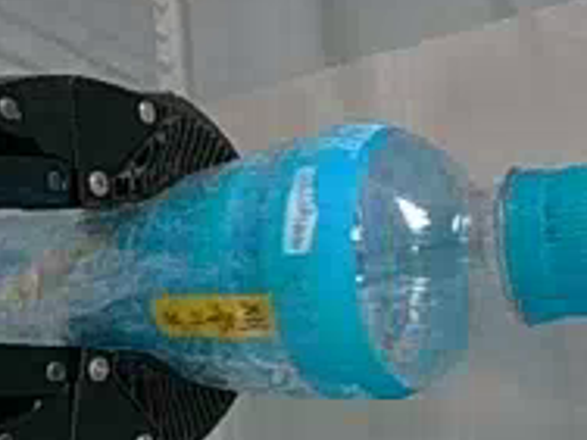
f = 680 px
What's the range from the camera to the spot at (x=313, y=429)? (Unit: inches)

About 14.0 in from the camera.

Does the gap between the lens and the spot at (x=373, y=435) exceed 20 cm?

yes

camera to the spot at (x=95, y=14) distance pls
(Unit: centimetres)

About 41.2 cm from the camera.

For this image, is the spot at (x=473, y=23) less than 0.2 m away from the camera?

no

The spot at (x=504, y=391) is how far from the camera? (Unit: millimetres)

It's roughly 314 mm from the lens.

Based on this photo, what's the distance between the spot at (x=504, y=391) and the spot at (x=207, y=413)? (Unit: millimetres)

Somewhere around 197 mm.

